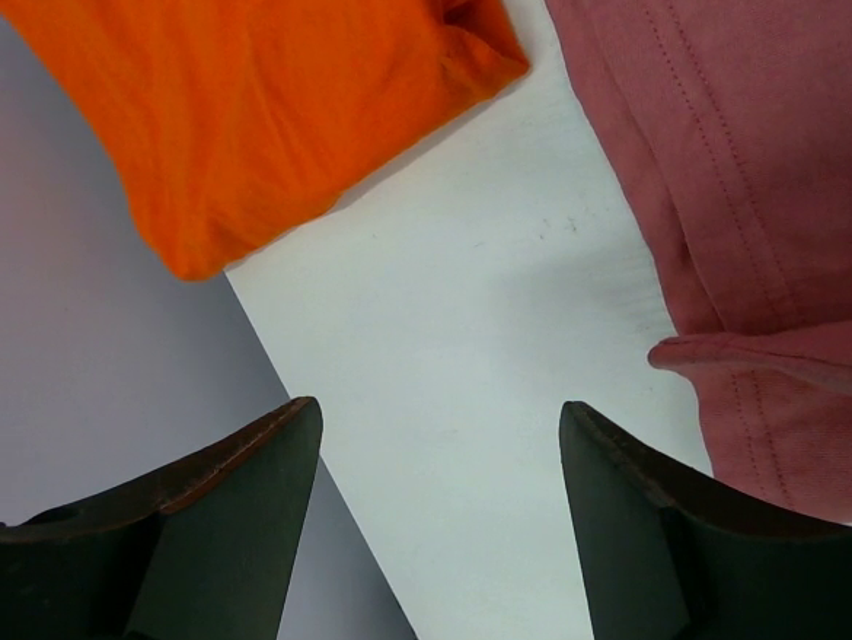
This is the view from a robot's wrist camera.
Input: Could you check if the bright orange cloth t-shirt at (238, 102) is to the left or right of the large muted brick-red cloth t-shirt at (762, 115) in this image?
a. right b. left
Output: b
Input: Suppose the bright orange cloth t-shirt at (238, 102) doesn't move. Would the large muted brick-red cloth t-shirt at (762, 115) have to travel farther from the camera or closer to the camera to reach it?
a. farther b. closer
Output: a
